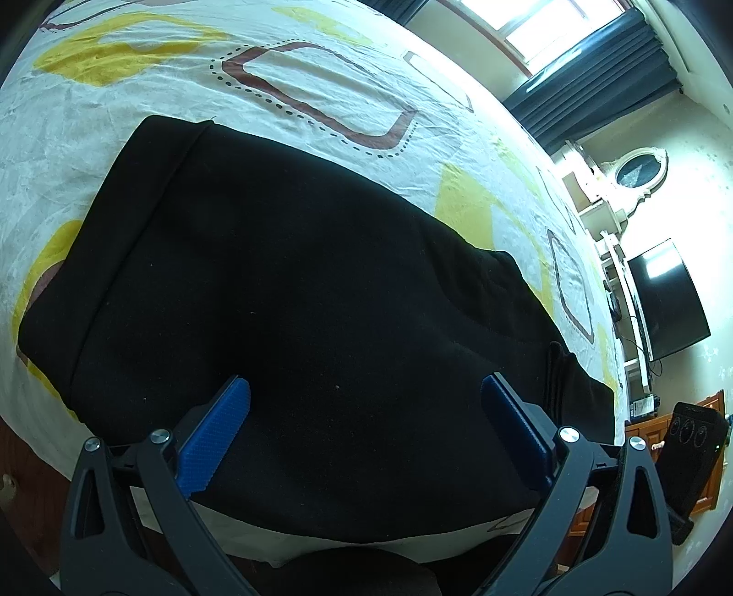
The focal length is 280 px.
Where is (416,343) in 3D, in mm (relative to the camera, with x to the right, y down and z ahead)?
(27, 25, 145)

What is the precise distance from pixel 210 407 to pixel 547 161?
1728 millimetres

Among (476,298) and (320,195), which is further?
(476,298)

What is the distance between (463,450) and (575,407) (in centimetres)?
21.1

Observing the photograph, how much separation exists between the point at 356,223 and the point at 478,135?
1.669ft

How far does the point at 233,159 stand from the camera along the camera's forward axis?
0.117m

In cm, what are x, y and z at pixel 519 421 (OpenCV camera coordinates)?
(4.7, 3.8, 7.0)

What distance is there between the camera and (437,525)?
11.7 cm

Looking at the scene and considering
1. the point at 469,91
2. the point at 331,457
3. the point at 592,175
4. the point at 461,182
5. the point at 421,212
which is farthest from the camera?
the point at 592,175

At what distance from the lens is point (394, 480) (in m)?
0.116

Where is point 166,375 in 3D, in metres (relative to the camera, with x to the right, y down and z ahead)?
(-0.074, 0.030, 0.083)

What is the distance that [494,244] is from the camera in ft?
0.948

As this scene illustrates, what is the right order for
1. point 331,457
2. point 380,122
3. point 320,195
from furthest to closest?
point 380,122
point 320,195
point 331,457

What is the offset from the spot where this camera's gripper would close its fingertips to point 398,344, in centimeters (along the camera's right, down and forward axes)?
(1.7, -1.1, 0.7)

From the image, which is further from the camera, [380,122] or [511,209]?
[511,209]

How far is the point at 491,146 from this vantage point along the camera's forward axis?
504mm

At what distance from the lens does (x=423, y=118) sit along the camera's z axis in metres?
0.343

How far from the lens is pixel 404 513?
0.112 meters

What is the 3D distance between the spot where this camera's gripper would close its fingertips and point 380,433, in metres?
0.032

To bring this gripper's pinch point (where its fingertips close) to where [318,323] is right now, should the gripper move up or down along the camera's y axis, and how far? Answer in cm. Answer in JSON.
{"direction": "up", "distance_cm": 2.3}

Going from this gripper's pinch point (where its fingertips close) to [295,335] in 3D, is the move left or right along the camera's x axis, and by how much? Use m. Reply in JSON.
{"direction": "left", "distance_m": 0.028}

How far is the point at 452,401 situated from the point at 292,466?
94mm

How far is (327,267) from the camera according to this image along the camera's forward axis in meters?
0.128

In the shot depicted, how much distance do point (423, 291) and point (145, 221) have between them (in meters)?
0.151

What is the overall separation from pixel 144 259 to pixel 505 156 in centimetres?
68.9

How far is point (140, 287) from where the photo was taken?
3.27 inches
